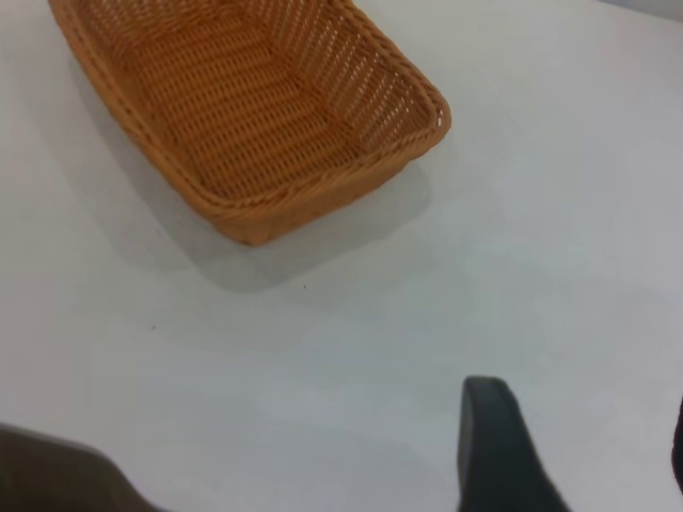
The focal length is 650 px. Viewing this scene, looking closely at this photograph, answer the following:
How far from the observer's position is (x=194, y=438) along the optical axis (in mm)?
415

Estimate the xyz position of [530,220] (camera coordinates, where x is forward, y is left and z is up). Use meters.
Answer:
(0.530, -0.159, 0.034)

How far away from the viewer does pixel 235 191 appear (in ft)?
1.655

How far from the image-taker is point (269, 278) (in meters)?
0.479

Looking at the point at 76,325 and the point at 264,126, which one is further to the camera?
the point at 264,126

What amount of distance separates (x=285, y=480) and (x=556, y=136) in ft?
1.243

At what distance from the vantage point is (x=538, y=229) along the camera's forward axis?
20.69 inches

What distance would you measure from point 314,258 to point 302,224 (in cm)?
2.7

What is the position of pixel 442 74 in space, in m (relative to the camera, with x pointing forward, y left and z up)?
(0.607, -0.099, 0.175)

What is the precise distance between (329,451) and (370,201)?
0.204 metres

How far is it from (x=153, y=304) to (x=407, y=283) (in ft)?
0.608

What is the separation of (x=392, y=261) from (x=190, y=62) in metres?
0.252

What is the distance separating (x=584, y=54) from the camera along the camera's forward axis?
640 mm

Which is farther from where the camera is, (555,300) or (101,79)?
(555,300)

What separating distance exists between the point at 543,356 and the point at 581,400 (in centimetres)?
3.8

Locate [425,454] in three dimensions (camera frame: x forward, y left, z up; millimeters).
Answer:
(423, -58, -126)

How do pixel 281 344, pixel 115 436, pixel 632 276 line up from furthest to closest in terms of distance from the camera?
pixel 632 276 → pixel 281 344 → pixel 115 436

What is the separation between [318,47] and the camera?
1.799 ft

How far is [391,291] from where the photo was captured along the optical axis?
48.3 centimetres

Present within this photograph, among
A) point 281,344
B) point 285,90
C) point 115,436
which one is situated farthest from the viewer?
point 285,90

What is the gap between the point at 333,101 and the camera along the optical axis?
0.551m

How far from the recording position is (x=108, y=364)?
43.4 cm
